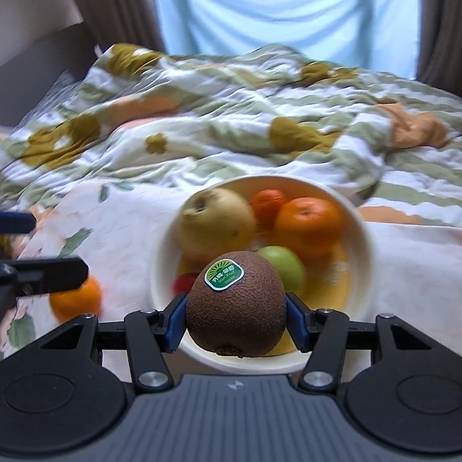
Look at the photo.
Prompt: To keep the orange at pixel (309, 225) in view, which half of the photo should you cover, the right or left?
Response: left

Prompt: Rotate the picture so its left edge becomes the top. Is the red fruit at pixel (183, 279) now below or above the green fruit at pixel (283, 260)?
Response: above

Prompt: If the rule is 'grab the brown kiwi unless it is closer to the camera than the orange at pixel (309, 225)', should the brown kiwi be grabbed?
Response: no

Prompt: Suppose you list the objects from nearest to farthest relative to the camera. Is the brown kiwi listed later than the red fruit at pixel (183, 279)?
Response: no

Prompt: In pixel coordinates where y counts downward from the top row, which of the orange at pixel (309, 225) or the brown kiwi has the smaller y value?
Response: the orange

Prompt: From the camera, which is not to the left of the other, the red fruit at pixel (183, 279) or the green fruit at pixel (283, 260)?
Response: the green fruit

